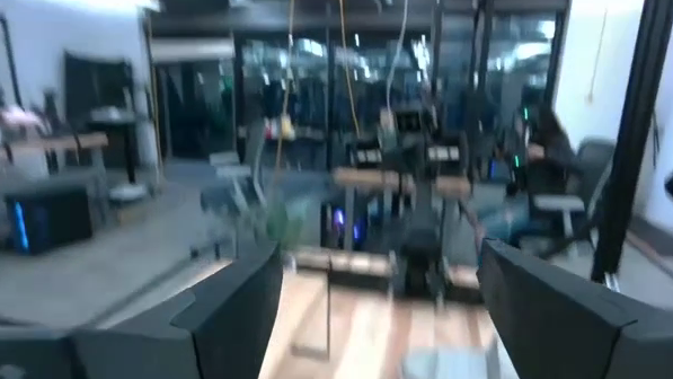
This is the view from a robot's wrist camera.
Estimate the distance between the camera and pixel x=498, y=43. A rough figure will do.
about 3.7 m
What distance is pixel x=70, y=68 from the camera at? A rough figure will do.
about 3.5 m
Say which is nearer to the lens: pixel x=516, y=232 or pixel x=83, y=267.
pixel x=516, y=232
What's the distance to pixel x=53, y=75 from the camera position? A rough figure will do.
about 3.5 m
Tell me the distance from the camera to pixel x=524, y=146. A rough figure will do.
about 2.3 m
Need depth of pixel x=343, y=75 from the camera. A rough figure will do.
about 4.2 m
